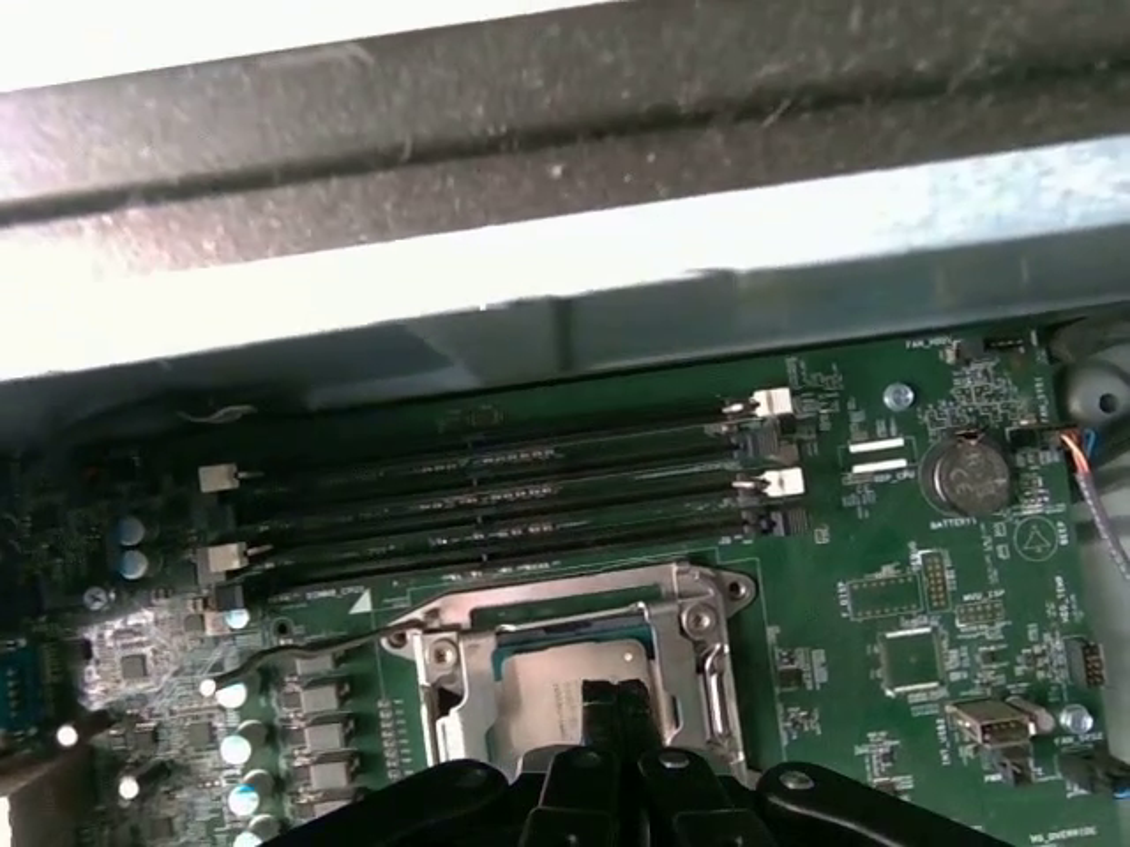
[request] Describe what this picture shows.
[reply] A black gripper reaches over a processor in its metal socket on a green computer motherboard, with long memory slots beside it and a metal case edge above.
[request] The coin battery at (966,473) width, in mm? Reply in plain English.
[reply] The breadth of the coin battery at (966,473) is about 23 mm.
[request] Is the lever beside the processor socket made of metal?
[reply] Yes, it looks like metal
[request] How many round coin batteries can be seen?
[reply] One
